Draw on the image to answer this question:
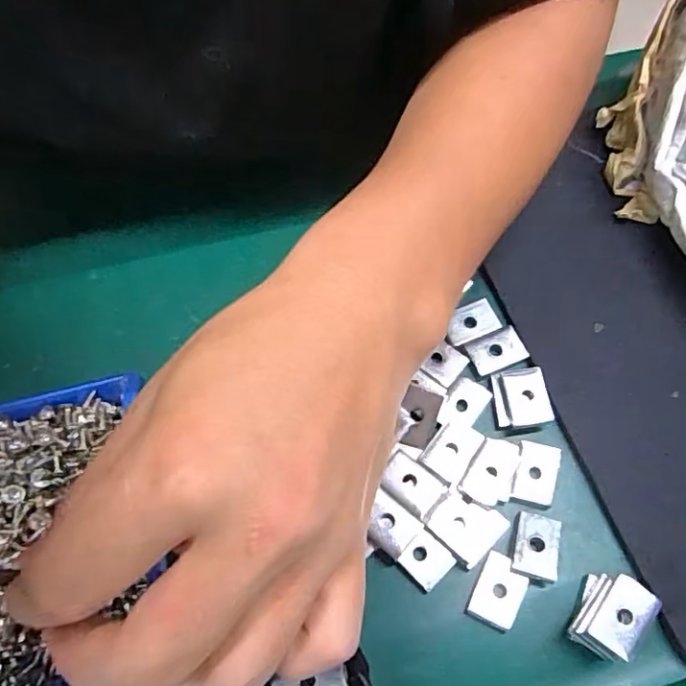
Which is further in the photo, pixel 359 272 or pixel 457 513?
pixel 457 513

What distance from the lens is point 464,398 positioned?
0.256m

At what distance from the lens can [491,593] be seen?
0.212 meters

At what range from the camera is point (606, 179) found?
0.310m

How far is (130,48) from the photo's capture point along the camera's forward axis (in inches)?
8.56

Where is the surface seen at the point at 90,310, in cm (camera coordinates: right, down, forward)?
(-12.6, -1.4, 29.8)

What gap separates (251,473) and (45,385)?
20.0cm

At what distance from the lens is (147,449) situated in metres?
0.125

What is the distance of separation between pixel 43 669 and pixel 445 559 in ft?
0.514

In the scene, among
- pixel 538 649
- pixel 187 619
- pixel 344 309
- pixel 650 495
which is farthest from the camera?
pixel 650 495

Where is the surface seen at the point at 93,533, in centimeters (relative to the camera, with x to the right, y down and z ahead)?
(-5.4, 4.3, 12.2)

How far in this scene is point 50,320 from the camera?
298 mm

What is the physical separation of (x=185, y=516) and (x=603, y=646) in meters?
0.168

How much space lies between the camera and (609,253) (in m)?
0.292

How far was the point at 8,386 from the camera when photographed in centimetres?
28.4

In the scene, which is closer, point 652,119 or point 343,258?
point 343,258

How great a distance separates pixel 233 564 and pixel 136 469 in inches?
1.20

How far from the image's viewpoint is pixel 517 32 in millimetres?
230

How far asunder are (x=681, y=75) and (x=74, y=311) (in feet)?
1.055

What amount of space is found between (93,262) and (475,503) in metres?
0.231

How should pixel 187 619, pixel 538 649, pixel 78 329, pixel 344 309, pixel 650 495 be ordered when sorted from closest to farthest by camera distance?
pixel 187 619 → pixel 344 309 → pixel 538 649 → pixel 650 495 → pixel 78 329

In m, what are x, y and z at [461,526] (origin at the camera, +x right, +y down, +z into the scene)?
(0.053, 0.081, 0.226)

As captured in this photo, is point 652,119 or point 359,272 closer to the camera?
point 359,272
